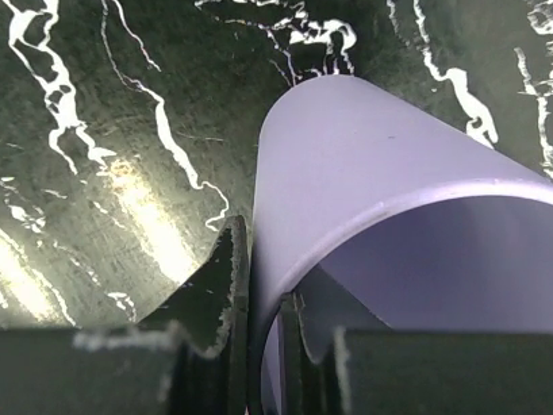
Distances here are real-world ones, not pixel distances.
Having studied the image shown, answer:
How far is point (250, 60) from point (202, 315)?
190mm

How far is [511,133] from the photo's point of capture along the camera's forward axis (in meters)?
0.27

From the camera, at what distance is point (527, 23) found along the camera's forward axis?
0.25 meters

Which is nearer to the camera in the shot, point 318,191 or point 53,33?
point 318,191

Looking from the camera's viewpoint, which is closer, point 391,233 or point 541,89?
point 391,233

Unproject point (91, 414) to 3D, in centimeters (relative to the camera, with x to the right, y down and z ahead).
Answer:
(-1.1, 1.2, 3.3)

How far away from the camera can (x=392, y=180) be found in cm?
10.2

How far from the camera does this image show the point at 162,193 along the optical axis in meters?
0.28

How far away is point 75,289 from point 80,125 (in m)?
0.10

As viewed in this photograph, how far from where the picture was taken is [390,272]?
0.19 m

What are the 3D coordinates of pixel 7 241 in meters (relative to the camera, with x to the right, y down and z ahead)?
(-0.146, 0.018, 0.286)

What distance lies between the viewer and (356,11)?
0.24 meters

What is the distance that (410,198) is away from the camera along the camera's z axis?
9.4 cm

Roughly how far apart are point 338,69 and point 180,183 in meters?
0.10

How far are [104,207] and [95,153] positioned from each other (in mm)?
30

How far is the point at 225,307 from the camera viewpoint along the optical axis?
0.09 metres

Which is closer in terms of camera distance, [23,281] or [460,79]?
[460,79]

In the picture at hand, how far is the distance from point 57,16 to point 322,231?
0.20m

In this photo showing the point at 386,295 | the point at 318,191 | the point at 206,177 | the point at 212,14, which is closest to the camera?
the point at 318,191

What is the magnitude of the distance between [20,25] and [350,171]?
8.01 inches

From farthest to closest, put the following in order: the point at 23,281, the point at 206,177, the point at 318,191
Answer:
1. the point at 23,281
2. the point at 206,177
3. the point at 318,191

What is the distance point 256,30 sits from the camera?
0.809 ft

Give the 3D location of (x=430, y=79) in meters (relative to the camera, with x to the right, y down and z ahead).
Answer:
(0.076, -0.063, 0.257)
